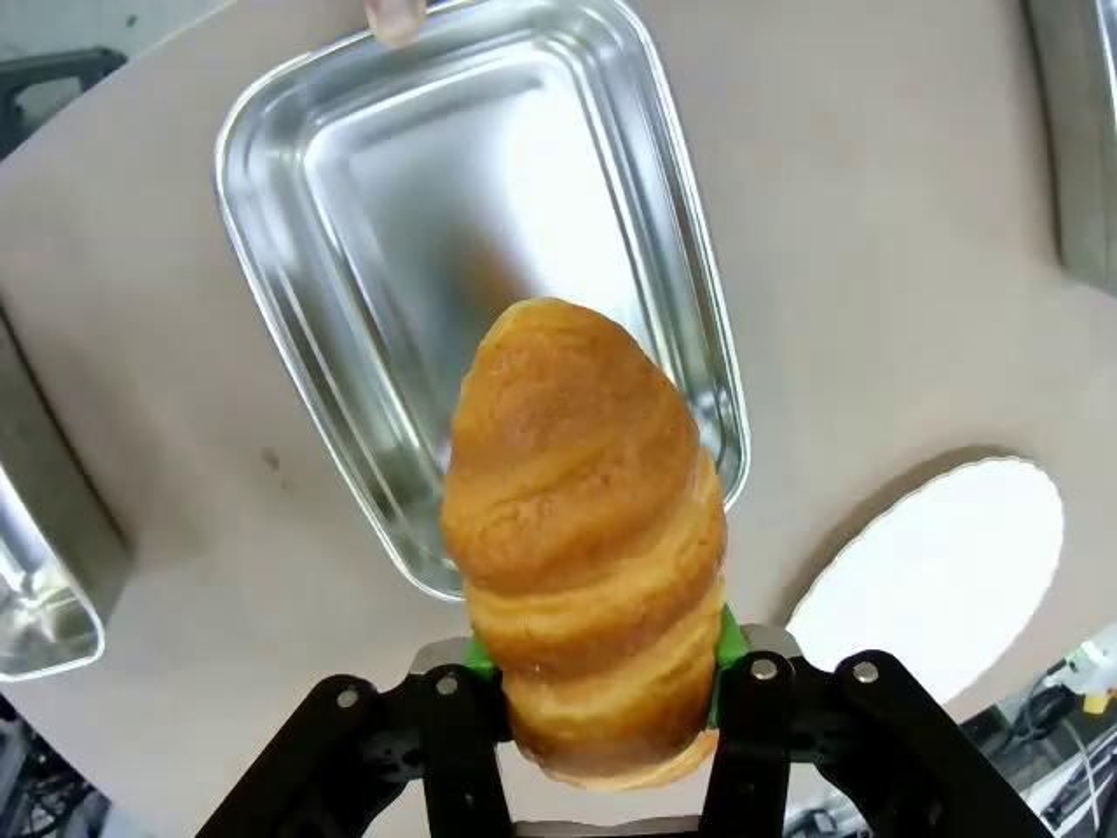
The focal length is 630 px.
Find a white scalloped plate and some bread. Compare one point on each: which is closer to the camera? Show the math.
White scalloped plate: pixel (945, 580), depth: about 32.4 cm
Bread: pixel (583, 519), depth: about 9.7 cm
Depths: 9.7 < 32.4
Closer to the camera: bread
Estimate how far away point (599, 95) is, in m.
0.198
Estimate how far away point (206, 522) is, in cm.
25.5
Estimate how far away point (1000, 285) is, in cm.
25.4
